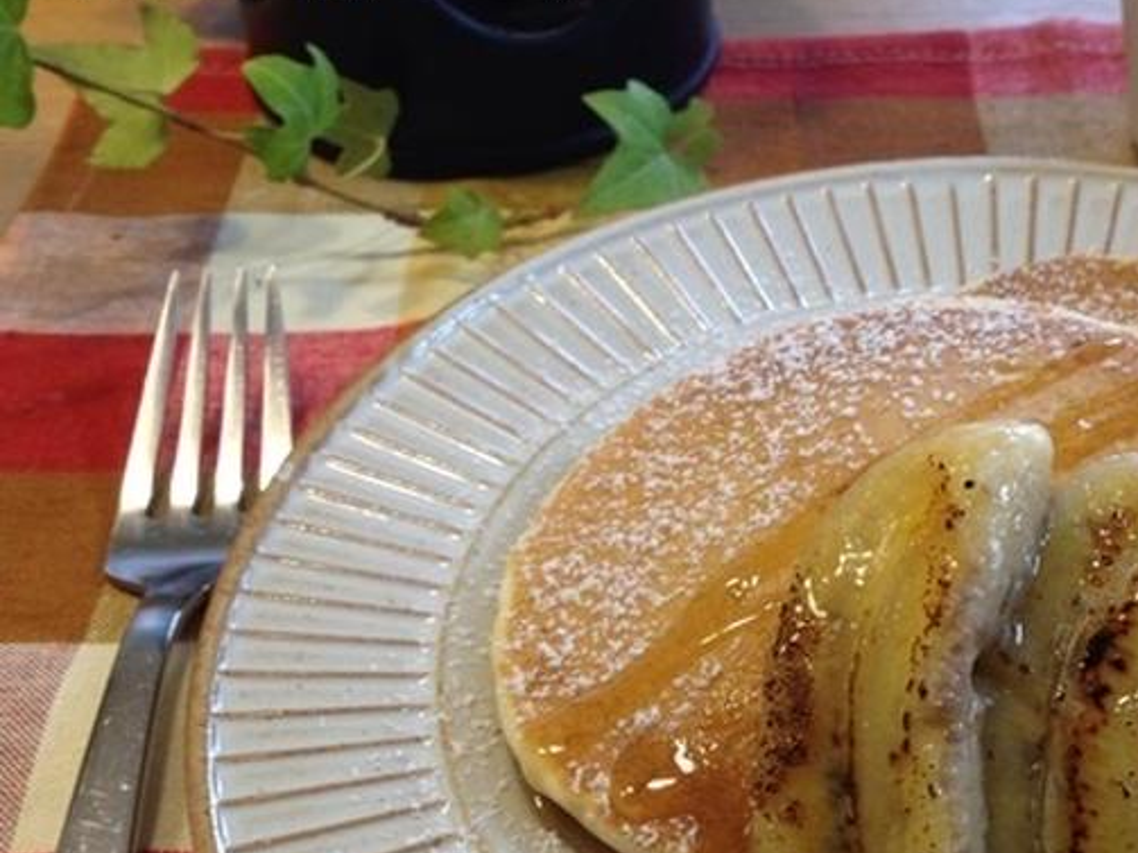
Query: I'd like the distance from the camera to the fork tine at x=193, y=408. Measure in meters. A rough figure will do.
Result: Around 0.47 m.
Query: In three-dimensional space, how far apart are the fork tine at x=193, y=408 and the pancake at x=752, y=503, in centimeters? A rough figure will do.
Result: Around 11 cm.
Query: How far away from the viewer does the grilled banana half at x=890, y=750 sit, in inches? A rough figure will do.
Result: Around 14 in.
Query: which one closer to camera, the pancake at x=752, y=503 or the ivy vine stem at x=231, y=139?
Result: The pancake.
